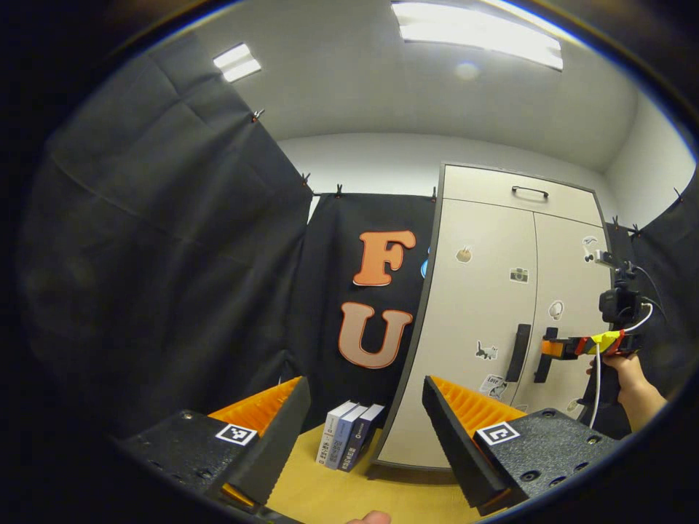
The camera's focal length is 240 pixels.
Q: Need depth of the cabinet at [486, 314] from the camera. Roughly is fine.
A: Its depth is about 0.43 m.
Q: Guess how far the spot at pixel [279, 113] is from the lens. Roughly is fine.
A: About 1.96 m from the camera.
Q: How far does the spot at pixel [253, 151] lie from the point of view of this shot? Roughly is fine.
A: Approximately 0.72 m.
Q: Please compare the spot at pixel [222, 167] and the spot at pixel [506, 378] and say which is nearer to the camera.
A: I'd say the spot at pixel [506, 378].
